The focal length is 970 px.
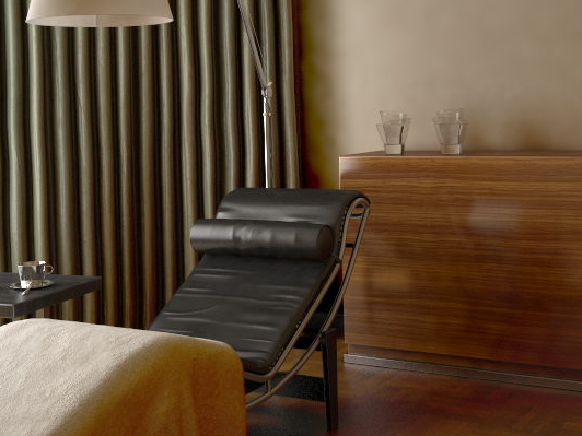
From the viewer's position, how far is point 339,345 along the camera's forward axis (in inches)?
181

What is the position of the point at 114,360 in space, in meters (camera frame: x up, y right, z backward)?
(-0.36, -0.46, -2.60)

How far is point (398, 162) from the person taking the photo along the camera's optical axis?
4.05 metres

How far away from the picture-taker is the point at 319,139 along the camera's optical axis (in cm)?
474

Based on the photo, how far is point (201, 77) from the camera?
4.48m

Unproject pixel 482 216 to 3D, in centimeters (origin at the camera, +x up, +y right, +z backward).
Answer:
(0, 77, -389)

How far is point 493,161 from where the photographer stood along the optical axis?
383 centimetres

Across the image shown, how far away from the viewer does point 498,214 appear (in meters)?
3.85

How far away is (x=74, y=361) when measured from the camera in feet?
8.65

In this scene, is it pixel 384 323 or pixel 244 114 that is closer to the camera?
pixel 384 323

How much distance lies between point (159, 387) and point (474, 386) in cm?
166

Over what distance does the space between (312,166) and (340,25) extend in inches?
28.0

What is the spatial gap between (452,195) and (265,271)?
88cm

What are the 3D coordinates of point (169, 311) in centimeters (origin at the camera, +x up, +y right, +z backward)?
(-33, -43, -354)

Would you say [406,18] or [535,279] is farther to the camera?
[406,18]

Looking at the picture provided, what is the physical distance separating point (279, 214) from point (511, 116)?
1230 millimetres

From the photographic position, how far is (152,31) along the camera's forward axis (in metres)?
4.47

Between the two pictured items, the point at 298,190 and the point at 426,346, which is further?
the point at 426,346

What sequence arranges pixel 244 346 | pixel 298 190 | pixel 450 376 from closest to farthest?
1. pixel 244 346
2. pixel 298 190
3. pixel 450 376

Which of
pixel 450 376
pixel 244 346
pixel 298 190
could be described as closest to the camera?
pixel 244 346

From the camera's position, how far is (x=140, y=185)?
14.7ft

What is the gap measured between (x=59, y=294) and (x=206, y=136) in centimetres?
132

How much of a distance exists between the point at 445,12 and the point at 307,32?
0.74 m
